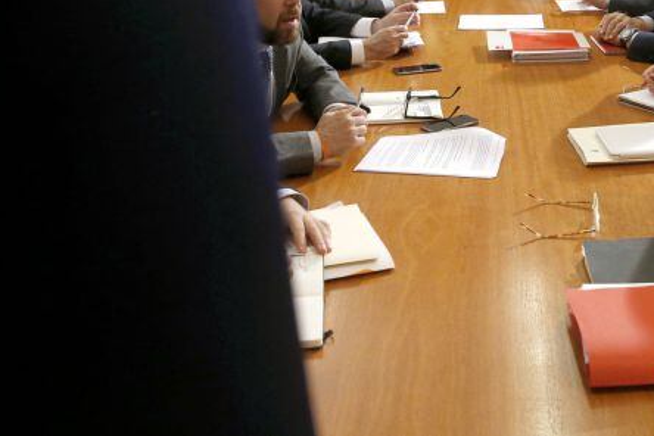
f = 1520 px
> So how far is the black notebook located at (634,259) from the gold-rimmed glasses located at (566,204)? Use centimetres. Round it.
About 31 centimetres, straight-line.
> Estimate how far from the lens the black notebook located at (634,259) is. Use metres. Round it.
That's 2.67 metres.
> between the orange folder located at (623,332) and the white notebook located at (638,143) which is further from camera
The white notebook lies farther out.
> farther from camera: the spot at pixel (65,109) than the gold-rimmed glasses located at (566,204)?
no
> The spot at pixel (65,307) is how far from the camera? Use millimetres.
Estimated at 1385 millimetres.
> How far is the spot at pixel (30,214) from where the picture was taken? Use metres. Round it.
Somewhere near 1.37 metres.
